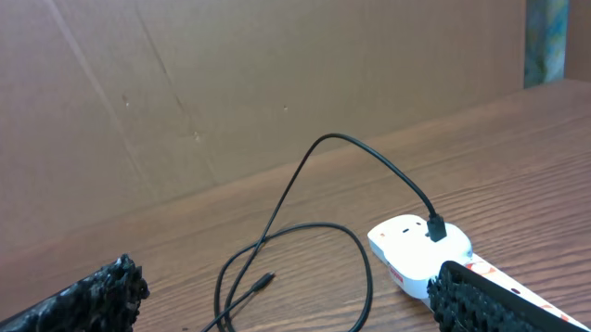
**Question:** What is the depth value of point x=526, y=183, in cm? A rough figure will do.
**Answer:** Looks like 38 cm.

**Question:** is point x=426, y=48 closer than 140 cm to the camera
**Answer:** yes

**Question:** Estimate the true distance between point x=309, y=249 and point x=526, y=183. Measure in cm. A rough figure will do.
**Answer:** About 29 cm apart.

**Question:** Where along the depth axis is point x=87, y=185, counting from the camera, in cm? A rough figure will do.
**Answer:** Roughly 65 cm.

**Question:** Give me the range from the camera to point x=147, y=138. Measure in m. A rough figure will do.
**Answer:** Somewhere near 0.62 m.

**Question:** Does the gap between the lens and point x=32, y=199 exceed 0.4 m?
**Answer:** yes

